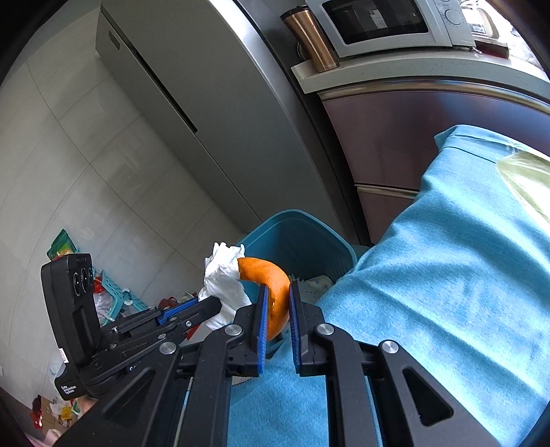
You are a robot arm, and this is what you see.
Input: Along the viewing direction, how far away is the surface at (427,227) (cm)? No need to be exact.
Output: Its depth is about 13 cm.
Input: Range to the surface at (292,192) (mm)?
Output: 747 mm or so.
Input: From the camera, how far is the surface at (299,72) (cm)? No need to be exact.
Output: It's about 42 cm away.
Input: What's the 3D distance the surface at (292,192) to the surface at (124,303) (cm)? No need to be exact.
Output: That's roughly 106 cm.
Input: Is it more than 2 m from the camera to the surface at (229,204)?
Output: nope
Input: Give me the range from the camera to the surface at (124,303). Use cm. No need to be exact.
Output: Depth: 91 cm.
